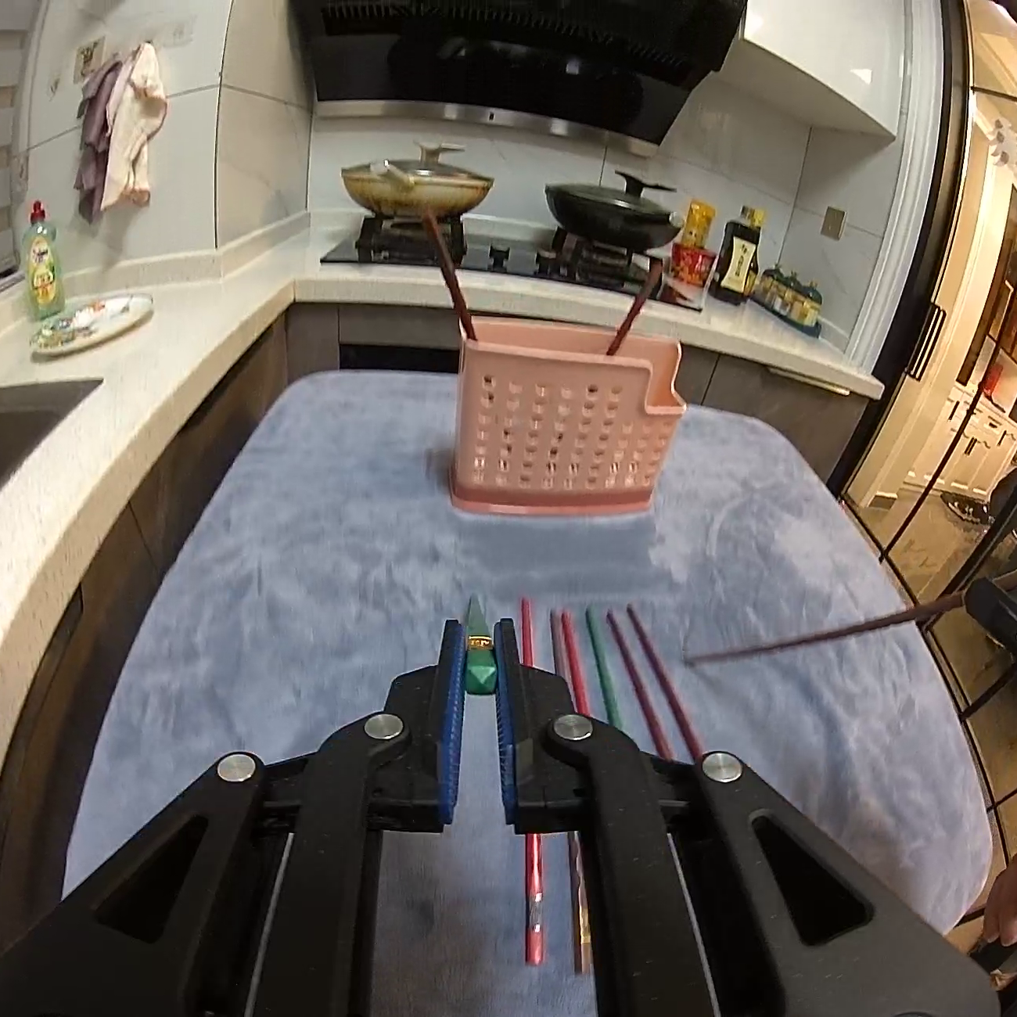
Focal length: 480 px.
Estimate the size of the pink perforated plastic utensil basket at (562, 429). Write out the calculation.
Actual span ≈ 16.1 cm
Opposite edges: (561, 514), (577, 325)
Span in pixels = sqrt((577 - 561)^2 + (514 - 325)^2) = 190 px
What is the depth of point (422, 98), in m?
0.85
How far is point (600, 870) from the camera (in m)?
0.04
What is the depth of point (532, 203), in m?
1.12
